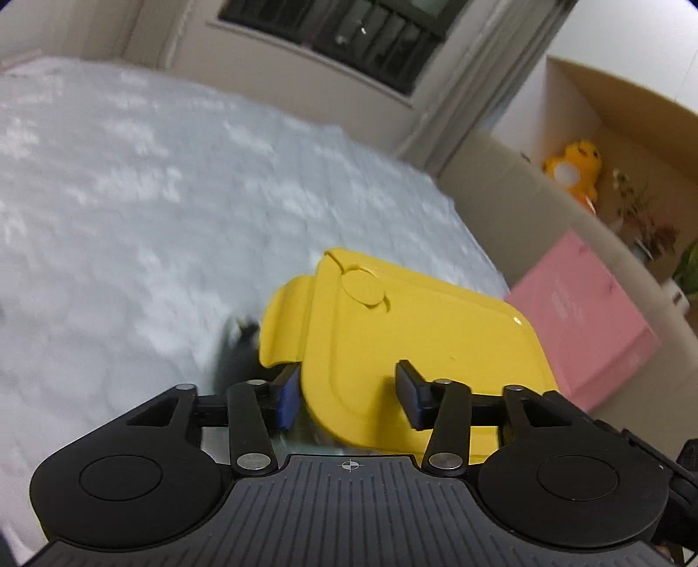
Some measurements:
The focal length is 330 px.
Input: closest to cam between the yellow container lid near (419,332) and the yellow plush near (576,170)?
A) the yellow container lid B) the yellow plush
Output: A) the yellow container lid
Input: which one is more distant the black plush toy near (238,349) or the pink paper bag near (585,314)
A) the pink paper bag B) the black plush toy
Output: A) the pink paper bag
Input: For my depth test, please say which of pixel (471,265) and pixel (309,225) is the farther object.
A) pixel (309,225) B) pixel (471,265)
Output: B) pixel (471,265)
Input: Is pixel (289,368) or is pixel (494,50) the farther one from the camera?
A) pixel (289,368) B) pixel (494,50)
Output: B) pixel (494,50)
